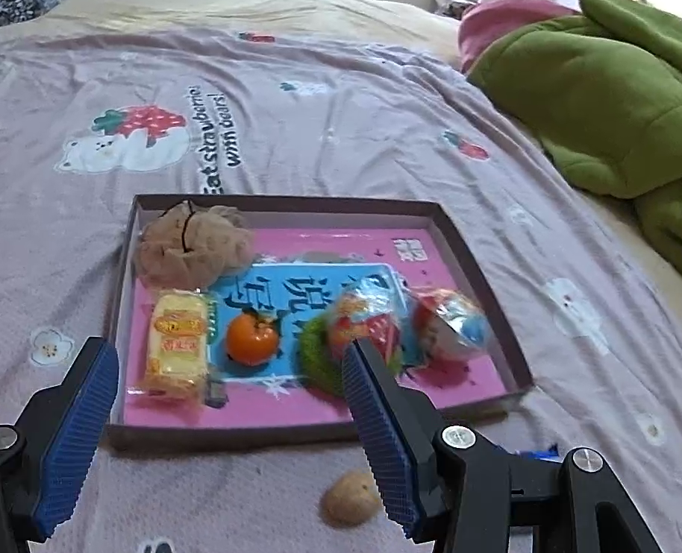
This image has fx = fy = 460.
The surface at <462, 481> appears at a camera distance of 7 cm.
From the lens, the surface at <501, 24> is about 76 cm away.
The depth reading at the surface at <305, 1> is 122 cm.
